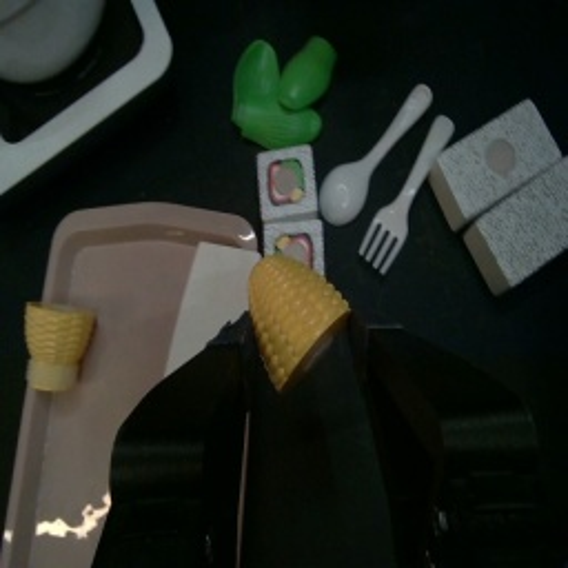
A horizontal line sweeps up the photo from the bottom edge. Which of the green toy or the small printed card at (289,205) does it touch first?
the small printed card
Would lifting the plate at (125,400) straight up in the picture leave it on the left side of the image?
yes
